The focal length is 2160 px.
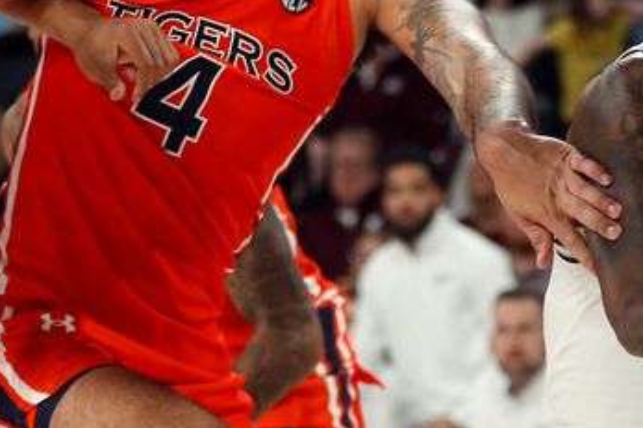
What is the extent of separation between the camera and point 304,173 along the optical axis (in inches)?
418

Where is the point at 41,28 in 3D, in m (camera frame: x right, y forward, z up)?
(-0.59, 4.63, 0.39)

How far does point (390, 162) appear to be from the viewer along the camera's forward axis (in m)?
9.02

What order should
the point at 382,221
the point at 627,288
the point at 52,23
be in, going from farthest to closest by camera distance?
the point at 382,221
the point at 52,23
the point at 627,288

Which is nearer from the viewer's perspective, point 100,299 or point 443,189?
point 100,299

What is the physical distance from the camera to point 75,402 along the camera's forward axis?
433cm

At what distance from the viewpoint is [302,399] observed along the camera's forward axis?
5.91 metres

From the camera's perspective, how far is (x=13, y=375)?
4.49 meters

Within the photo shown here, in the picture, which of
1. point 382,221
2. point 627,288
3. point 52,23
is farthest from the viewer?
point 382,221

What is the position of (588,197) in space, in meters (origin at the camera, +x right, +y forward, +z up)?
(0.48, 3.84, 0.03)

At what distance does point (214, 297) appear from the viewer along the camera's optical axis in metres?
4.76

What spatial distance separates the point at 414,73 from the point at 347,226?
1.22 m

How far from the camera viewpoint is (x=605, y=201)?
12.6ft

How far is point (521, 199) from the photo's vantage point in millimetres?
3944

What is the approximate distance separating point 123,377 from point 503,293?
3.67m

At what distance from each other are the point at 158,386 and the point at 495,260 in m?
4.47

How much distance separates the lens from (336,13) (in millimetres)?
4541

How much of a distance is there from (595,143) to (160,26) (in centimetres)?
101

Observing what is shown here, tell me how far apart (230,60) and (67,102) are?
14.9 inches

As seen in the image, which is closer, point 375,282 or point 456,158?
point 375,282

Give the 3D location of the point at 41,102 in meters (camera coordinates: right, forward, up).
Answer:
(-0.60, 4.68, 0.24)

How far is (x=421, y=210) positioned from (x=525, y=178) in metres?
4.92

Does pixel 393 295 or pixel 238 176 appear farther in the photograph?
pixel 393 295
